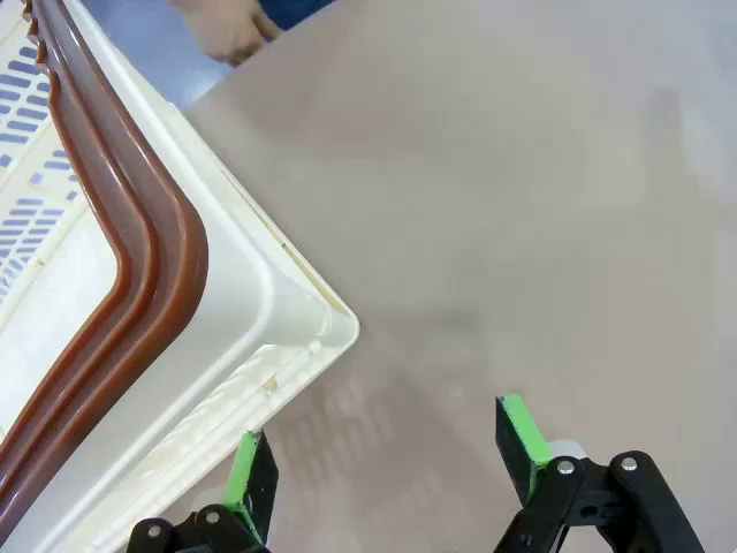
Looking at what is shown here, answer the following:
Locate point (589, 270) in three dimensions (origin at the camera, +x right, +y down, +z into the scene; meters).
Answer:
(0.146, -0.010, 0.241)

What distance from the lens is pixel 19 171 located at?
227mm

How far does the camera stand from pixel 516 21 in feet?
0.908

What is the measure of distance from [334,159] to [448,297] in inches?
4.62

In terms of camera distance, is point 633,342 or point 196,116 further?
point 196,116

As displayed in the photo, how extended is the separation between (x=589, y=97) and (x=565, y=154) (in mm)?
60

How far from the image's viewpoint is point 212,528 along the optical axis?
8.4 cm

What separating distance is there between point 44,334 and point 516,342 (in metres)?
0.364

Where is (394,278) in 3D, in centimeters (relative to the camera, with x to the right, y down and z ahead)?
(2.0, -0.4, 25.3)

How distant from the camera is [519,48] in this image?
272 mm

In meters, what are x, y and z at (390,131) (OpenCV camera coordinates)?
(0.020, -0.104, 0.270)

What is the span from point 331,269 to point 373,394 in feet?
0.266

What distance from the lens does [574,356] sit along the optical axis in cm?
23.4

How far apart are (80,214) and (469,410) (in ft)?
1.087

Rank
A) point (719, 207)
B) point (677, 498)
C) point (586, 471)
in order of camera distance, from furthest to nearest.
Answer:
1. point (719, 207)
2. point (677, 498)
3. point (586, 471)

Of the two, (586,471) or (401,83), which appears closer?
(586,471)

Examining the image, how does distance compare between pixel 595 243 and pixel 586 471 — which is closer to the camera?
pixel 586 471

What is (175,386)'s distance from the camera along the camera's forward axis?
3.18 inches

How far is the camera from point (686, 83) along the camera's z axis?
0.253 m

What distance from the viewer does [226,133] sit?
0.927ft

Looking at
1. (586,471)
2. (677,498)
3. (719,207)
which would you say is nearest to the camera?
(586,471)

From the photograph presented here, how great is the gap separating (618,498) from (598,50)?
333 millimetres

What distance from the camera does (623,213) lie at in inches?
9.60
